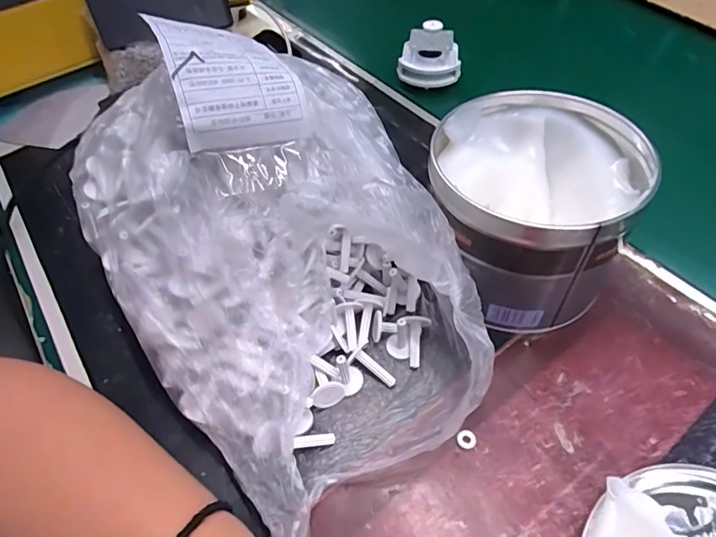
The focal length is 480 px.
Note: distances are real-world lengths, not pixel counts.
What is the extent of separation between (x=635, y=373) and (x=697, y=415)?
38 millimetres

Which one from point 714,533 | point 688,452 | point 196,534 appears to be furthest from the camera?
point 688,452

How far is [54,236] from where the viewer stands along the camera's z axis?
39.9 centimetres

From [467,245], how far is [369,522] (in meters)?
0.160

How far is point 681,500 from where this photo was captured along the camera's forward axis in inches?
10.02

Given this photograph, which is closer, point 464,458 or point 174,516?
point 174,516

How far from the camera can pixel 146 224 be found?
0.955ft

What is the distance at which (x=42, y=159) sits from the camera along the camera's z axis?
47.4 centimetres

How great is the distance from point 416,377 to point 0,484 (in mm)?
221

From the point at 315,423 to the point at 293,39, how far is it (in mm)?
465

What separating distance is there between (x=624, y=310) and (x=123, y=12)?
52.3cm

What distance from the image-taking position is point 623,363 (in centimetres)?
30.4

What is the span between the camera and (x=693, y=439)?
0.274 m

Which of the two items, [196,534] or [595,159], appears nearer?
[196,534]

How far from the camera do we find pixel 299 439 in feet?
0.906

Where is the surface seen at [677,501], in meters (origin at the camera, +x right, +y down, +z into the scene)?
(0.169, 0.123, 0.254)

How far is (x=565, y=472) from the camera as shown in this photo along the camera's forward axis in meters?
0.266

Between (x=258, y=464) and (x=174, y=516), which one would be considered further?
(x=258, y=464)

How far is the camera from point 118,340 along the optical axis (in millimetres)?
334

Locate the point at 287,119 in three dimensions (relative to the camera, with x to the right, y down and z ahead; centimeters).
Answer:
(-4.2, -8.9, 28.7)

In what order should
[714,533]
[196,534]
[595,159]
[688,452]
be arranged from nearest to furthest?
[196,534], [714,533], [688,452], [595,159]

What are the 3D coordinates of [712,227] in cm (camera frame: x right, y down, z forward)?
(44.7, -5.2, 60.7)

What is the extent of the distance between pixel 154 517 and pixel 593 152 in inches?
12.90
